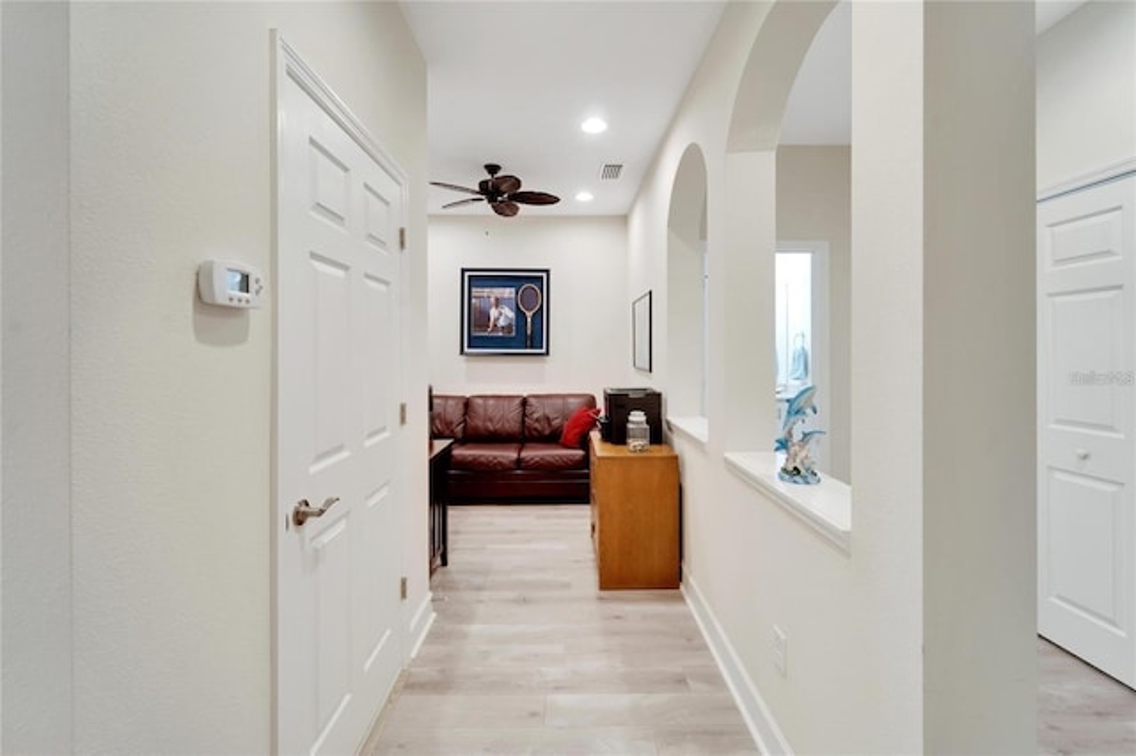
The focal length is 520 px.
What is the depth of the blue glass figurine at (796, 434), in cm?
177.9
